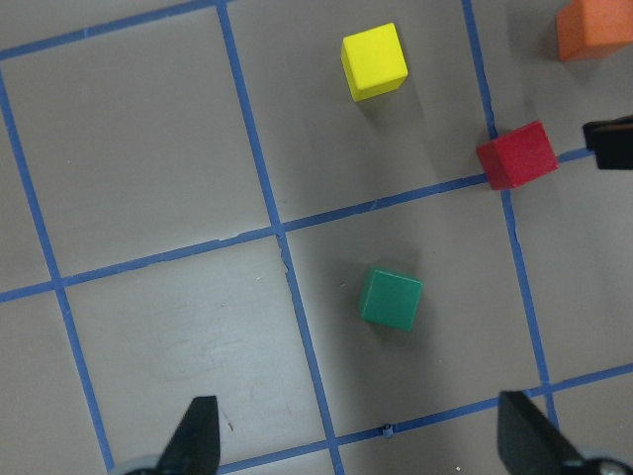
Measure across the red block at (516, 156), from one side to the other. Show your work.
Real size ≈ 4.9 cm
Opposite edges: (506, 133), (528, 181)
Apparent size = √((528 − 506)² + (181 − 133)²) = 53 px
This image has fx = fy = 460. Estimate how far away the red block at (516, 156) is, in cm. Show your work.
Depth = focal length × real size / apparent size = 460 × 4.9 / 53 = 42.5 cm
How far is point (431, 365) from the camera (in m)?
0.49
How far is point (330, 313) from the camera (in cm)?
48.5
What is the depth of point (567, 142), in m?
0.48
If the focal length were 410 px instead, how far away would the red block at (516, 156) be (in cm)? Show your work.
Depth = focal length × real size / apparent size = 410 × 4.9 / 53 = 37.9 cm
